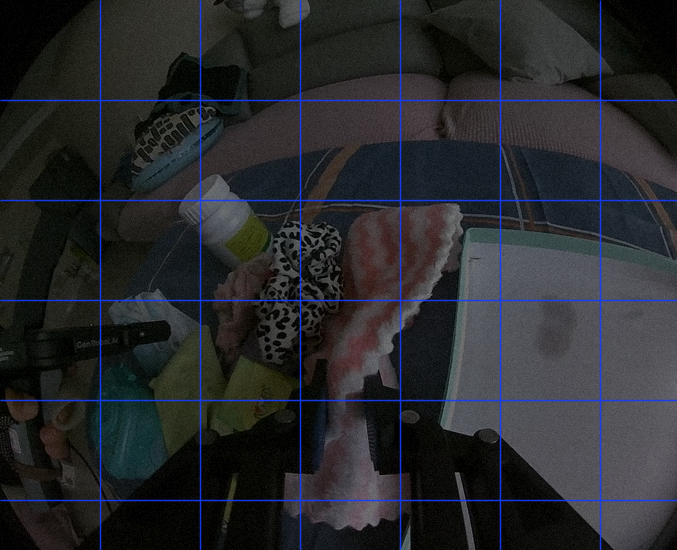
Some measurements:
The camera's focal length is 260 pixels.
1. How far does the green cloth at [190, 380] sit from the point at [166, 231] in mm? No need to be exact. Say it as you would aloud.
three hundred sixty-nine millimetres
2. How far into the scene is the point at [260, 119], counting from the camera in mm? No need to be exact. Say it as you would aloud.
six hundred thirty-nine millimetres
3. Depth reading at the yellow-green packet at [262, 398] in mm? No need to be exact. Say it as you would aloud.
one hundred forty-two millimetres
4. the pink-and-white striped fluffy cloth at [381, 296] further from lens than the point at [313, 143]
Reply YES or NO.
NO
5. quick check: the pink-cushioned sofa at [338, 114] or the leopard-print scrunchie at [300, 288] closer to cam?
the leopard-print scrunchie
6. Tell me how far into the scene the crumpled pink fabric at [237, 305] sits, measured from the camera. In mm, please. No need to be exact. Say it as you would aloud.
one hundred seventy-six millimetres
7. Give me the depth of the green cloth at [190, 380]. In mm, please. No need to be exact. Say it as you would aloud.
one hundred fifty-nine millimetres
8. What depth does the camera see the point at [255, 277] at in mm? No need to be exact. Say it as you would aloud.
one hundred ninety-seven millimetres
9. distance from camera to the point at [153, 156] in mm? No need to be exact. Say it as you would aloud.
six hundred sixty-one millimetres
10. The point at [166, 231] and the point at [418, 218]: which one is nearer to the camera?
the point at [418, 218]
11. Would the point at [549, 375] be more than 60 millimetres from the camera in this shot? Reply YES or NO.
YES
